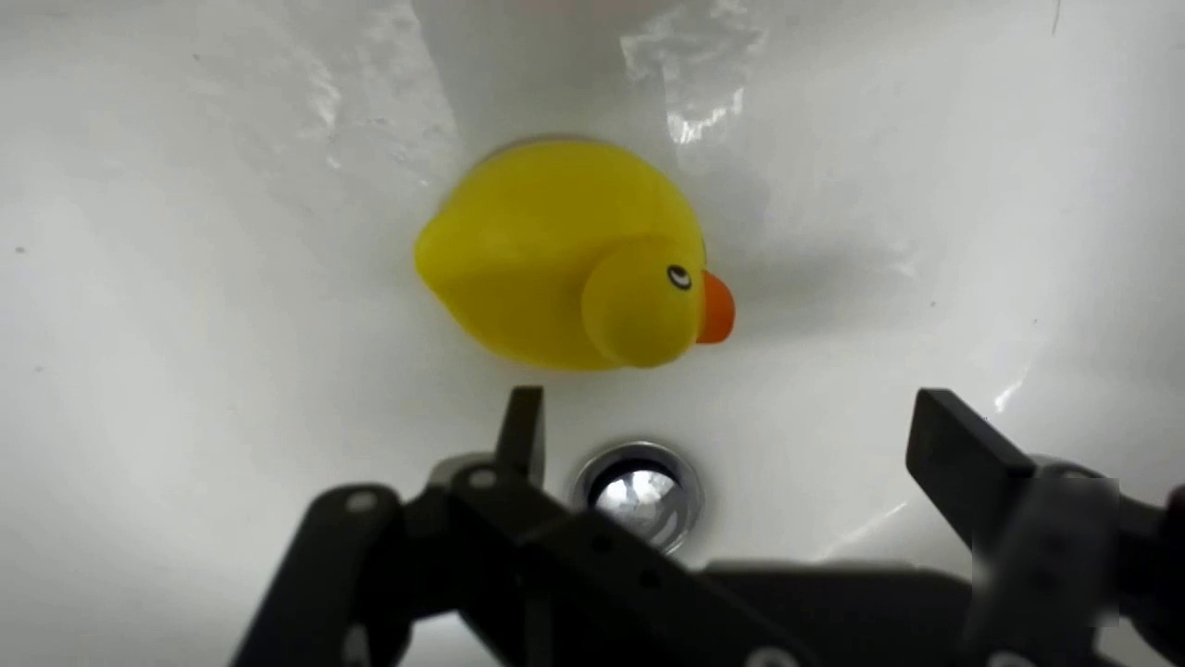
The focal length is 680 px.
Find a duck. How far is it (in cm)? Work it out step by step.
Position in the image: (561, 253)
Opposite edges: (453, 318), (692, 209)
Size in pixels = √((692 − 453)² + (318 − 209)²) = 263 px
Real size ≈ 7.4 cm
Distance = focal length × real size ÷ size in pixels = 680 × 7.4 ÷ 263 = 19.1 cm
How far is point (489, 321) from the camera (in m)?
0.187
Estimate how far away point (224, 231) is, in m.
0.187
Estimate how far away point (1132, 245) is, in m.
0.224
